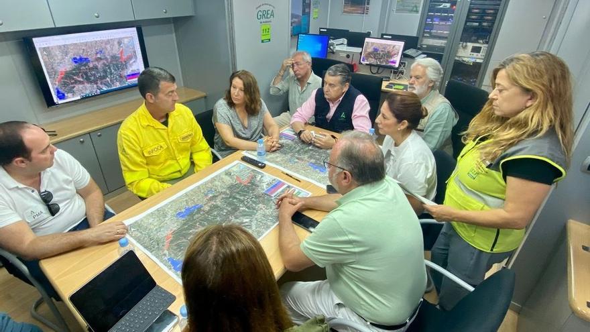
The picture puts the woman with blonde hair at [505, 168] at a depth of 1.48 m.
The large paper map at [207, 209] is at a depth of 1.80 m.
Between the woman in white blouse at [407, 146] and the point at [401, 65], the nearer to the camera turns out to be the woman in white blouse at [407, 146].
As the crow flies, the woman with blonde hair at [505, 168] to the woman in white blouse at [407, 146] is 0.56 m.
Weighing the wall-mounted flat screen monitor at [87, 63] against the office chair at [438, 199] for camera distance, the nearer is the office chair.
The depth offset of the point at [578, 35] relative to the point at [103, 254] is 0.90 m.
